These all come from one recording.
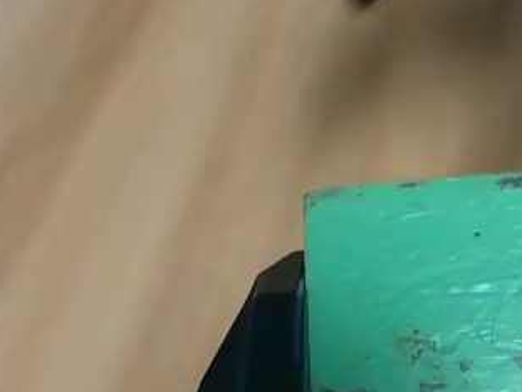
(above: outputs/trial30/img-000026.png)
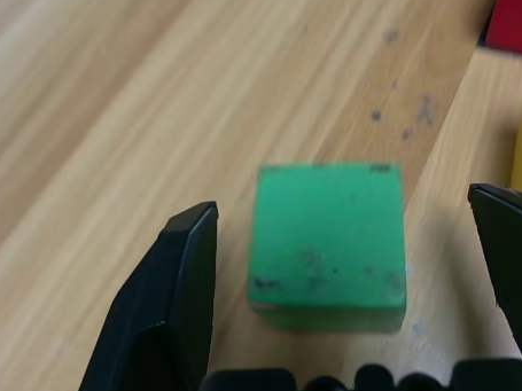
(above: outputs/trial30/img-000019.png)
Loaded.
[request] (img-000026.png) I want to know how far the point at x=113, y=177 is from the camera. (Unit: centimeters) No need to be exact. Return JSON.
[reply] {"estimate_cm": 31}
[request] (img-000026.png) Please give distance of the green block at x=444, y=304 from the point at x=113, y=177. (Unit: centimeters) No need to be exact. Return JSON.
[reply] {"estimate_cm": 23}
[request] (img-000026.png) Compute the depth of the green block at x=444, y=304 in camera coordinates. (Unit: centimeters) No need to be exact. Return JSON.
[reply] {"estimate_cm": 10}
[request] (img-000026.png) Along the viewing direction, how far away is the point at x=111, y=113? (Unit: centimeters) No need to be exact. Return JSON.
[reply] {"estimate_cm": 33}
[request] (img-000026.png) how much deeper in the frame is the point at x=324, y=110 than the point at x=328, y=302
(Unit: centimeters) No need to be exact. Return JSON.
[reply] {"estimate_cm": 21}
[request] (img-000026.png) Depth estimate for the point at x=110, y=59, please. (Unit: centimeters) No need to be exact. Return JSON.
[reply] {"estimate_cm": 35}
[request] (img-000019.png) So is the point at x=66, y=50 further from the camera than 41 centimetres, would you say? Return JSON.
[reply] {"estimate": false}
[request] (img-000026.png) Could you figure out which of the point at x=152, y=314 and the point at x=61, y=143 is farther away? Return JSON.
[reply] {"estimate": "point at x=61, y=143"}
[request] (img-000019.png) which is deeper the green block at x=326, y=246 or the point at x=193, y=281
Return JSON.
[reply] {"estimate": "green block at x=326, y=246"}
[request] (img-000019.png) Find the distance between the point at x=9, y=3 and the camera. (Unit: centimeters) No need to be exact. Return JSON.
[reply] {"estimate_cm": 27}
